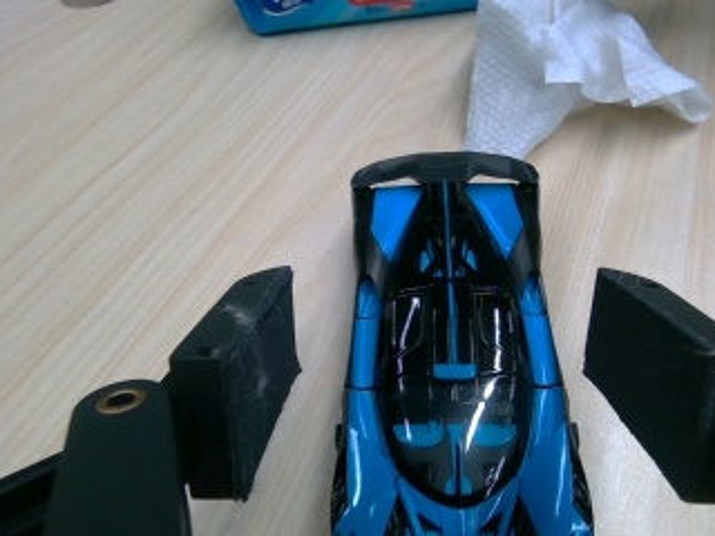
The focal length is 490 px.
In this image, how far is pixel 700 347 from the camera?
0.220 ft

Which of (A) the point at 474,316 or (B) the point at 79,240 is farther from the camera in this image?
(B) the point at 79,240

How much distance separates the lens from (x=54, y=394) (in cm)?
18.3

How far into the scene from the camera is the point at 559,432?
12.9 centimetres

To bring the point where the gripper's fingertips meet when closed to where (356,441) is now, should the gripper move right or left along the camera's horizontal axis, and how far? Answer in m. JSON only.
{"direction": "left", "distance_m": 0.020}

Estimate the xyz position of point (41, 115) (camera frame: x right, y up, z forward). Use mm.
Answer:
(-176, 86, 286)

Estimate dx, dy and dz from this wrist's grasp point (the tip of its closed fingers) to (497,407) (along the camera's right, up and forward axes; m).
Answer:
(0.020, -0.032, 0.021)

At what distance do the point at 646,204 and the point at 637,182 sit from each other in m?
0.014

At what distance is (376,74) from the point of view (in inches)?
10.72

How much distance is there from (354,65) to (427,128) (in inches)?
2.77

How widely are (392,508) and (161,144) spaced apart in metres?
0.213

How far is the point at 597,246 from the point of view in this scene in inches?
7.40

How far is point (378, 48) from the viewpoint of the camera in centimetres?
28.8

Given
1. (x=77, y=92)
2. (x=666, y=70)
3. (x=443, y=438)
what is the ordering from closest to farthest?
(x=443, y=438), (x=666, y=70), (x=77, y=92)

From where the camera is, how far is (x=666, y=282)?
17.5 cm

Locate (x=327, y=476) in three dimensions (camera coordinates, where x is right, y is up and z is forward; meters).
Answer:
(-0.009, -0.066, 0.153)

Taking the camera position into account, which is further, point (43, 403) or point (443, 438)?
point (43, 403)

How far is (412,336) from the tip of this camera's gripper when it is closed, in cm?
3.6

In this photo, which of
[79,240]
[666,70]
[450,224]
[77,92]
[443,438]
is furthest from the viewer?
[77,92]

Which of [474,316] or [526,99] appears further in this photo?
[526,99]

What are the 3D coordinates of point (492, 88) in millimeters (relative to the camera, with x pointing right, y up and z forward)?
(63, 84, 220)

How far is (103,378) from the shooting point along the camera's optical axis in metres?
0.184

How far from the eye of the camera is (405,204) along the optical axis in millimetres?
174

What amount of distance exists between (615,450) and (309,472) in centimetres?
9.7

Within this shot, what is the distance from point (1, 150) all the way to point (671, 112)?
0.345 m

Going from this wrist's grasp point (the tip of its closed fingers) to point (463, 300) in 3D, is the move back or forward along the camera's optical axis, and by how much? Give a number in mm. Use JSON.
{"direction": "forward", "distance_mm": 38}

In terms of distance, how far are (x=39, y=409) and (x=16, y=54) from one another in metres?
0.259
